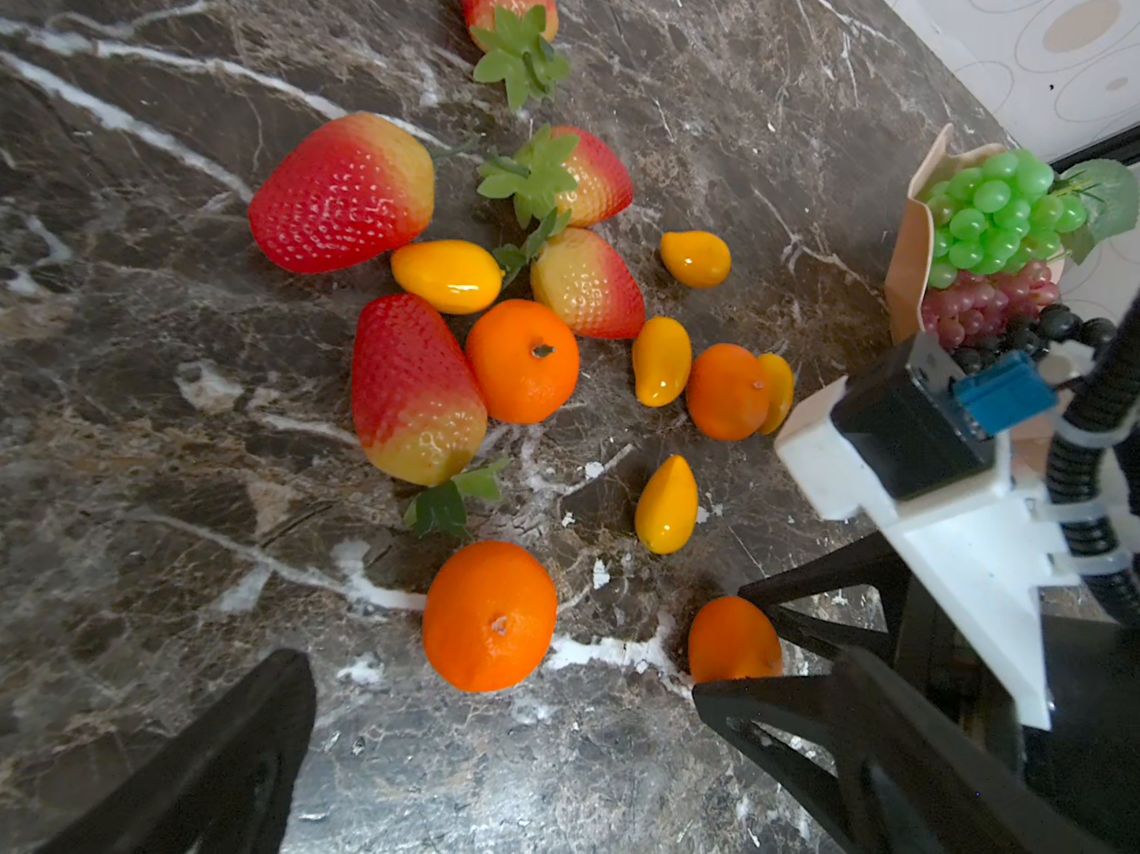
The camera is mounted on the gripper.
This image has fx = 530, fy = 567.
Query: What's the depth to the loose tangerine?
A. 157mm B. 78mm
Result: A
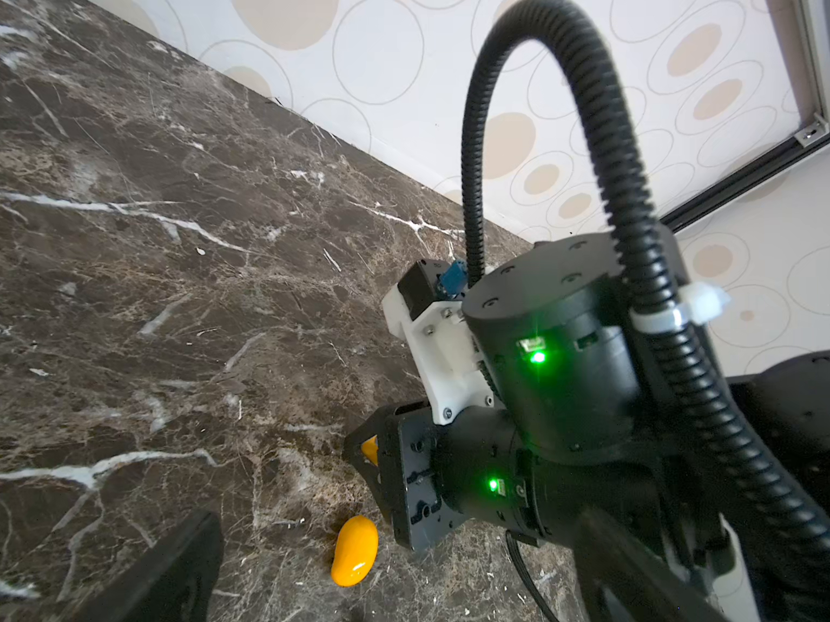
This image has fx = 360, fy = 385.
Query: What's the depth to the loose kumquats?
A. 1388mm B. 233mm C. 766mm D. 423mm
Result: B
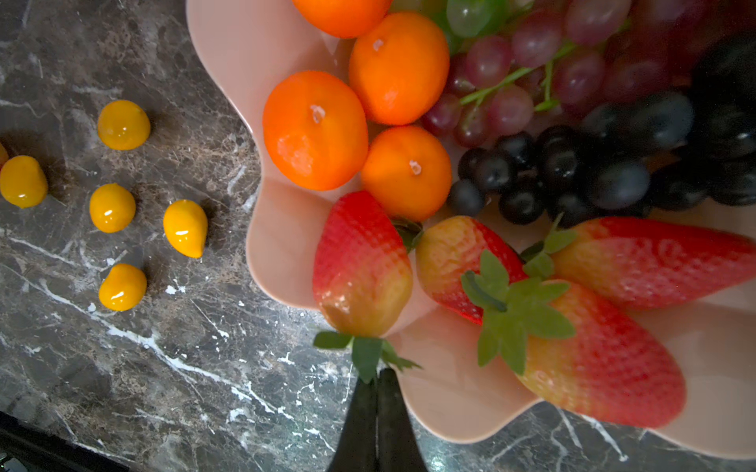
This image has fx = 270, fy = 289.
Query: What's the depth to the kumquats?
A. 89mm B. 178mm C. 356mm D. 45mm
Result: B
